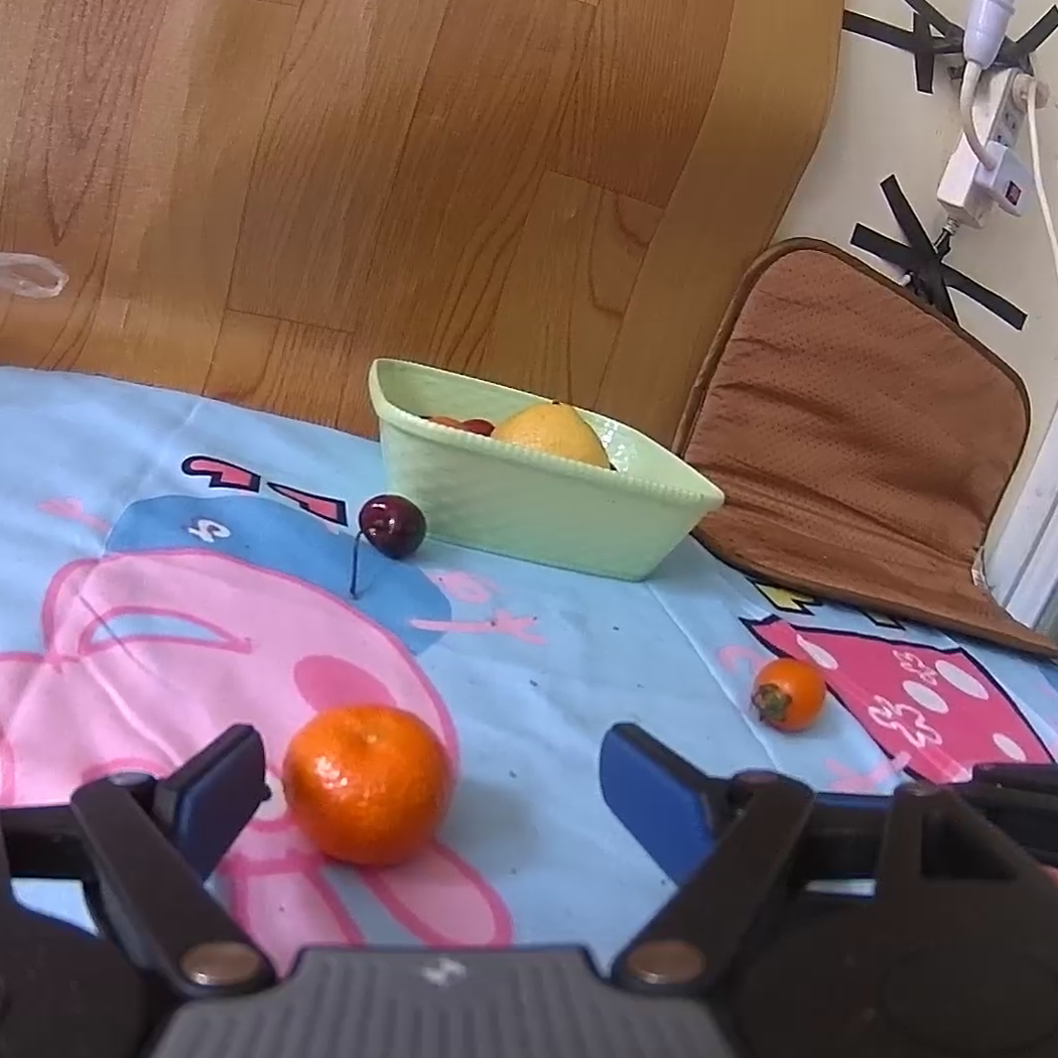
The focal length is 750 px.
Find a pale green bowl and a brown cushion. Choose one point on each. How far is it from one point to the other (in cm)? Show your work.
Pale green bowl: pixel (488, 496), depth ~ 31.7 cm
Brown cushion: pixel (857, 432), depth ~ 52.6 cm
Offset across the image ~ 31.9 cm
Depth offset = 52.6 - 31.7 = 20.9 cm
Straight-line distance = sqrt(offset across the image**2 + depth offset**2) = sqrt(31.9**2 + 20.9**2) = 38.1 cm
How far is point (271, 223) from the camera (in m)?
0.43
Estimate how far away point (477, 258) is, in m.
0.46
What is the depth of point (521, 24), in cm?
37.2
